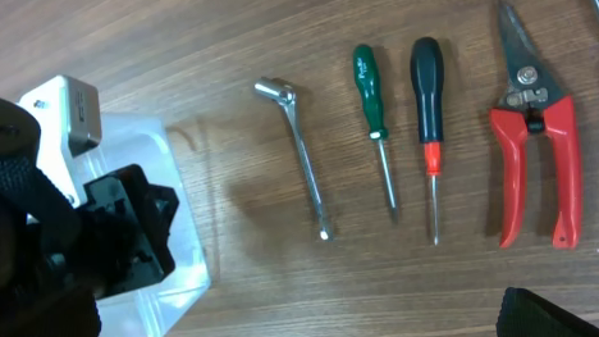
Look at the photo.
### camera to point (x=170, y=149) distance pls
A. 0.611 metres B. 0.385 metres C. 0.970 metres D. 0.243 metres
B. 0.385 metres

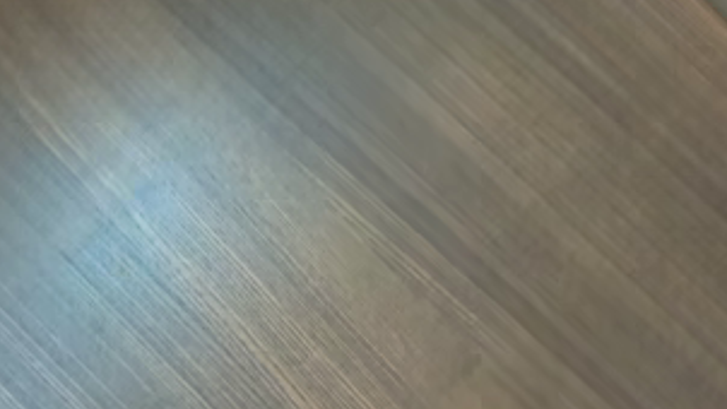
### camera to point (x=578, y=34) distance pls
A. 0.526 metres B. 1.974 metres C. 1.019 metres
A. 0.526 metres

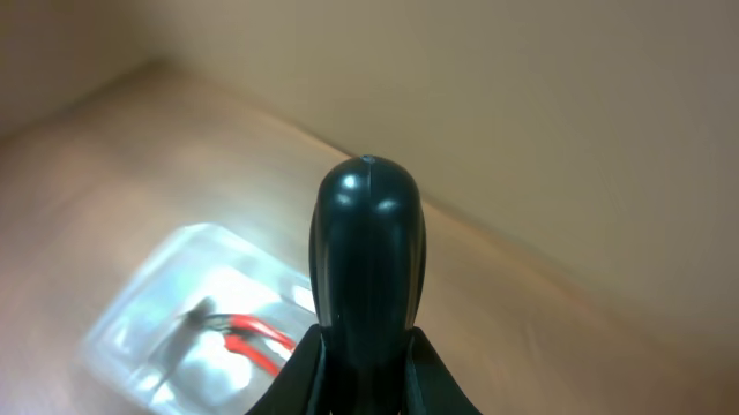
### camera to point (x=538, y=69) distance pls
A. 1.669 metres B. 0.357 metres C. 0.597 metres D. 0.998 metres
B. 0.357 metres

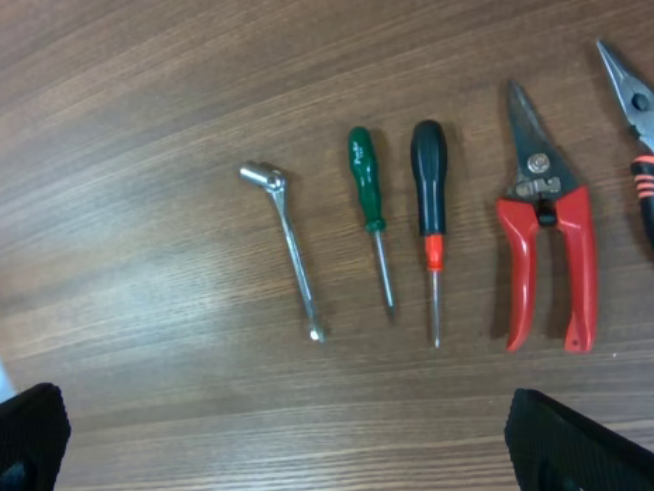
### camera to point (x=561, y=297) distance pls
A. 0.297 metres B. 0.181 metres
A. 0.297 metres

